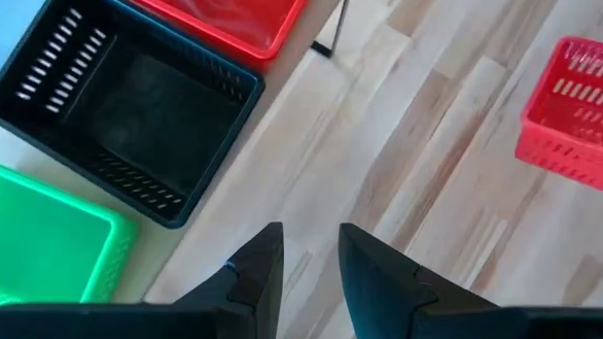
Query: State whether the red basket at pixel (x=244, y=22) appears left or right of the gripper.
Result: Should be left.
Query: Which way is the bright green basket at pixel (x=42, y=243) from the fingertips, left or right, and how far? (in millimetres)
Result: That's 203 millimetres left.
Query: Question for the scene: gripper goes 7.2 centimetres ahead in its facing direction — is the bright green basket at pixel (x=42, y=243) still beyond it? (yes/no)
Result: Yes.
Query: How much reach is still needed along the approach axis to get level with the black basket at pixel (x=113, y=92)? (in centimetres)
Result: The black basket at pixel (x=113, y=92) is 18.5 centimetres ahead.
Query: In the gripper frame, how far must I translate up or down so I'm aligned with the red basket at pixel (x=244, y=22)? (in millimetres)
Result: The up/down move of the end effector in its own frame that lines it up with the red basket at pixel (x=244, y=22) is 85 millimetres up.
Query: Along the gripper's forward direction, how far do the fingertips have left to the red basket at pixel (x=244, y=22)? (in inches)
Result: About 7.9 inches along the axis.
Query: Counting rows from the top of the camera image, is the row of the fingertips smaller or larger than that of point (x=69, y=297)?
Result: The row number is smaller for the fingertips.
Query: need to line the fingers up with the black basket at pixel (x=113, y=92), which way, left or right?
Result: I'd say left.
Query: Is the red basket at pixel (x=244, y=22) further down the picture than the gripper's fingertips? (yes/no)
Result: No.
